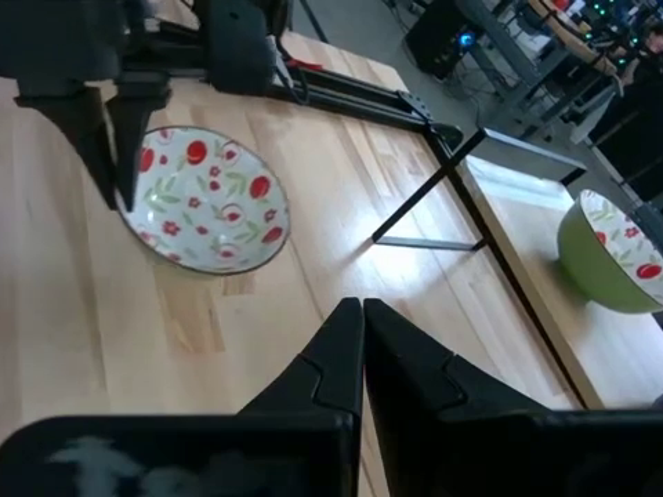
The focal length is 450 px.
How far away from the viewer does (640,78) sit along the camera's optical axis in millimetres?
3364

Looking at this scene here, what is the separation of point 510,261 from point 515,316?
0.25 m

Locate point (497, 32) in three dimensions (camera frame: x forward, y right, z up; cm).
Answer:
(303.3, 113.1, 146.9)

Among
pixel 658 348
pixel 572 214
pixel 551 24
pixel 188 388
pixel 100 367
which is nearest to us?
pixel 100 367

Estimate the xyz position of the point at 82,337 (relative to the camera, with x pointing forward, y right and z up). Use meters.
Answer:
(0.296, -0.166, -0.059)

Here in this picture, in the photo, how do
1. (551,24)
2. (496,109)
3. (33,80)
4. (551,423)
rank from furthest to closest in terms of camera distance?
(496,109), (551,24), (33,80), (551,423)

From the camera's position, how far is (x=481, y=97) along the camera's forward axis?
3.54m

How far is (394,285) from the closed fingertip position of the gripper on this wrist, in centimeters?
39.9

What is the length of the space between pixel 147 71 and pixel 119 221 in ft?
0.54

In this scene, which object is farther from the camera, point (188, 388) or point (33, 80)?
point (188, 388)

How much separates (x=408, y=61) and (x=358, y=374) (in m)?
3.43

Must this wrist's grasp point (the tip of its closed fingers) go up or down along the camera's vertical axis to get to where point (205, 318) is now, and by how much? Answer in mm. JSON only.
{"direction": "down", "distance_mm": 37}

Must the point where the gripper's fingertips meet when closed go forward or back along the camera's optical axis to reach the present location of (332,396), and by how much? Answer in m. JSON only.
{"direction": "back", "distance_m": 0.048}

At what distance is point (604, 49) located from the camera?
117.95 inches

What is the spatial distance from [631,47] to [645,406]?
3.62 m

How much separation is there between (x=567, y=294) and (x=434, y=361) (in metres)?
0.36

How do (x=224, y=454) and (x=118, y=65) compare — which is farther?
(x=118, y=65)

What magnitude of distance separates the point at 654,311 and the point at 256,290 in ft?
1.05

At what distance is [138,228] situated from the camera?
11.20 inches

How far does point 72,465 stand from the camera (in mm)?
36

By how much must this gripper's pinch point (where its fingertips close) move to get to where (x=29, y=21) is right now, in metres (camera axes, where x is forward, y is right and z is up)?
(0.075, -0.136, 0.113)

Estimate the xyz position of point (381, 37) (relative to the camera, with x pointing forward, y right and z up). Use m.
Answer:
(3.178, 0.358, 1.497)

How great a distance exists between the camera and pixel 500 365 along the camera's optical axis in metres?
0.52

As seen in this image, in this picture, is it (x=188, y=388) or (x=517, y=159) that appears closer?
(x=188, y=388)

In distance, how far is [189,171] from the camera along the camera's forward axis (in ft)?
1.05

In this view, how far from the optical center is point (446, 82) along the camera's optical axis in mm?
3375

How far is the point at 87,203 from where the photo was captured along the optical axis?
35.4 centimetres
